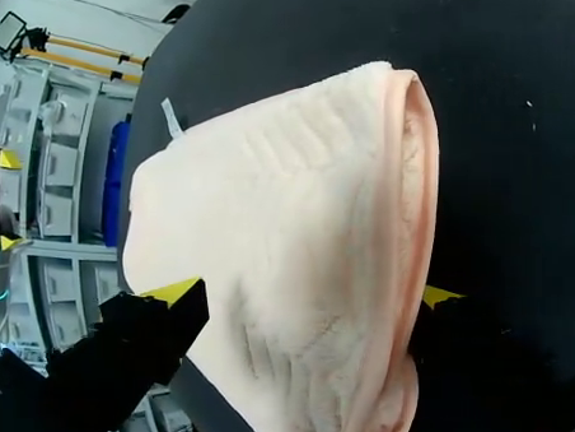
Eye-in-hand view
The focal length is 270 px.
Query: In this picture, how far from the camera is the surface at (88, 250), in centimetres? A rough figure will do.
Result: 146 centimetres
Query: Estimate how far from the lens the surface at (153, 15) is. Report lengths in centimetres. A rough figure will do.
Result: 159 centimetres
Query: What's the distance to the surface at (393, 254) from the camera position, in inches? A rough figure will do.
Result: 3 inches
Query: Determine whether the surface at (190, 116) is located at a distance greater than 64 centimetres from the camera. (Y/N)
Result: N
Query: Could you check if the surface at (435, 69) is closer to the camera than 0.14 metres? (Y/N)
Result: Y
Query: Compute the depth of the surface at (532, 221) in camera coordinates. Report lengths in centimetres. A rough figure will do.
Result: 6 centimetres
